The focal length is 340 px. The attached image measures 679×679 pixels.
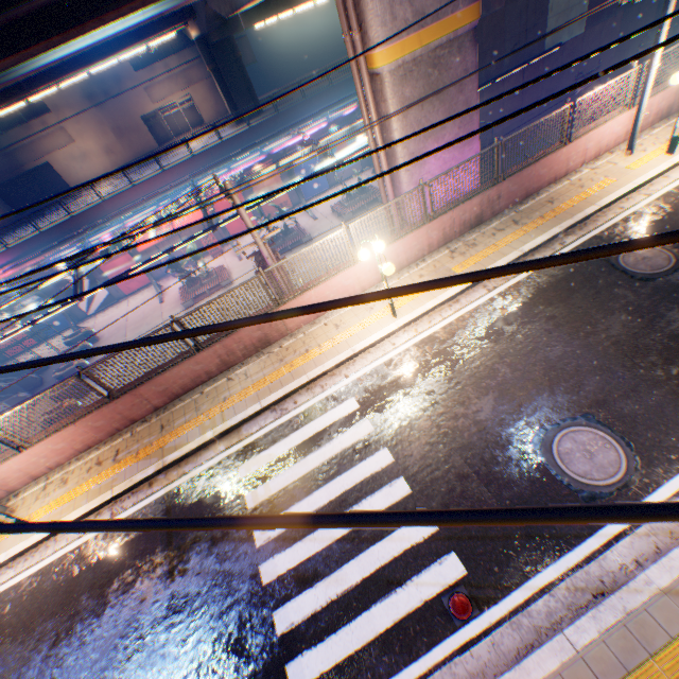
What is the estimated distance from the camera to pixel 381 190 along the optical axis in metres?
11.6

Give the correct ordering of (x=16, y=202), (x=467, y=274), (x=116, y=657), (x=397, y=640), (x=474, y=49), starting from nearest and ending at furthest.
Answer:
(x=467, y=274) < (x=397, y=640) < (x=116, y=657) < (x=474, y=49) < (x=16, y=202)

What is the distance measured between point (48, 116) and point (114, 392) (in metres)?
44.6

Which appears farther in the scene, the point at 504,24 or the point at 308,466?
the point at 504,24

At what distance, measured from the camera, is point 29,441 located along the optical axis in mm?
9062

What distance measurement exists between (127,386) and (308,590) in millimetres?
6648

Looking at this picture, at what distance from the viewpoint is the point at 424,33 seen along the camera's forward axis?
8.58m

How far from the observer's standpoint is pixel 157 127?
41.9 meters

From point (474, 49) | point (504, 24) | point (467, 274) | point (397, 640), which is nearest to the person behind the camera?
point (467, 274)

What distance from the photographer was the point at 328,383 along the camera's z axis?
878 centimetres

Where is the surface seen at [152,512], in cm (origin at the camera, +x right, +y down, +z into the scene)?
(-434, 402, 787)

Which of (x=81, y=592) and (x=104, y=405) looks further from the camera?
(x=104, y=405)

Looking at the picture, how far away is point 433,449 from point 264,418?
422 centimetres

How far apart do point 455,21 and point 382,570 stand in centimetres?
1263

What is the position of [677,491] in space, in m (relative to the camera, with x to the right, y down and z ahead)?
(5.20, 2.34, 5.23)

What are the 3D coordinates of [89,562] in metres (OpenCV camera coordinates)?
(-5.53, 4.94, 7.52)

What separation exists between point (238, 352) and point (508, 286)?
770 cm

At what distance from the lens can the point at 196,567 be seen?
6727mm

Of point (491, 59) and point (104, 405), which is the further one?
point (491, 59)

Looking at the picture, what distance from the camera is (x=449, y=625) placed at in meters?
5.02

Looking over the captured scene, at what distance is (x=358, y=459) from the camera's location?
717 centimetres

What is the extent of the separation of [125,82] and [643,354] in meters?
50.7

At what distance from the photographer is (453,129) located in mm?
10438
